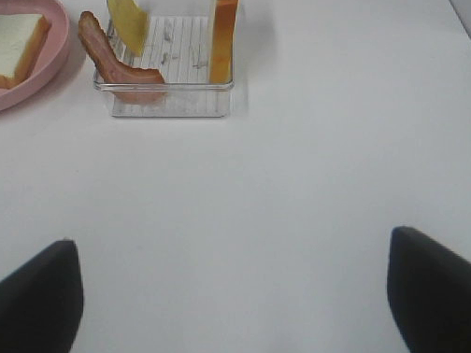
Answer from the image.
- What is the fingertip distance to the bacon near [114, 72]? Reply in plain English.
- I'd put it at 36.4 cm.
